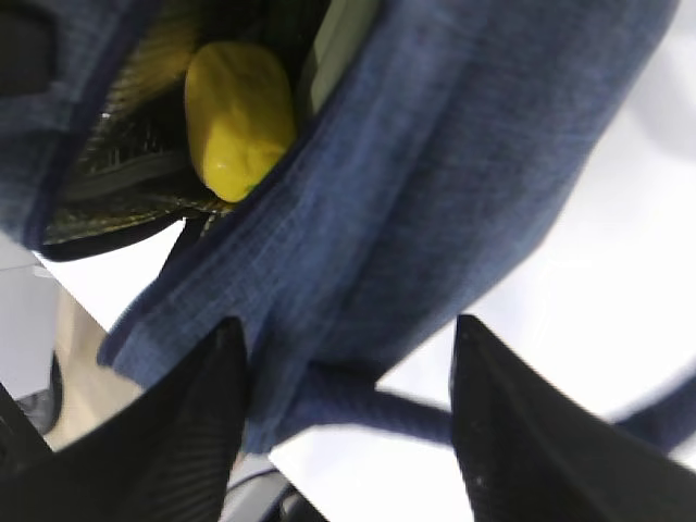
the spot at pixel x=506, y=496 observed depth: 8cm.
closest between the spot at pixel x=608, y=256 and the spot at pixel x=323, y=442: The spot at pixel x=608, y=256.
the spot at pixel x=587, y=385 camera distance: 26cm.
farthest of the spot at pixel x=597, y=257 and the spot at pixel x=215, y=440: The spot at pixel x=597, y=257.
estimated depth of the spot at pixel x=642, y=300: 25cm.
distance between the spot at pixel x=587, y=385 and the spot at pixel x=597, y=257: 6cm.
